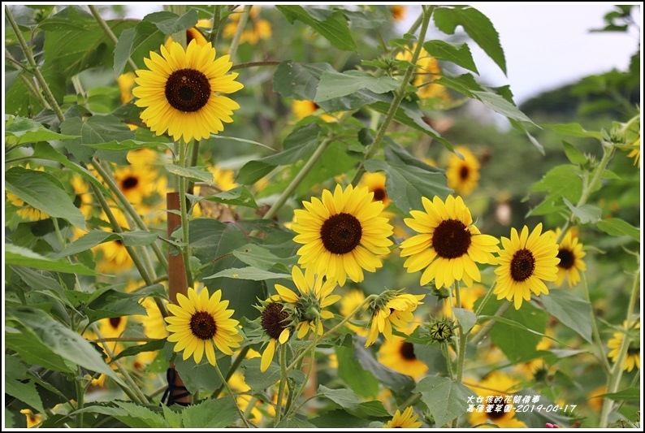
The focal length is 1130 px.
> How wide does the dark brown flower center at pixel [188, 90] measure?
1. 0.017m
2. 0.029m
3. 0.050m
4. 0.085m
3
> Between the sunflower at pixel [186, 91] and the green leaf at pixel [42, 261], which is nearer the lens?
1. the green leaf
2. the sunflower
1
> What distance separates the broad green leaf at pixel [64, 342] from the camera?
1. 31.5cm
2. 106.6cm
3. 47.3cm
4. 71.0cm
2
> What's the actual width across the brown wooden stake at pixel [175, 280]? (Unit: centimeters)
2.3cm
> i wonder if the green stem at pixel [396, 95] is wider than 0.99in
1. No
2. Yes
1
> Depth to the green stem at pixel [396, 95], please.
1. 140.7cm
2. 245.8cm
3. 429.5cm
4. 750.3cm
1
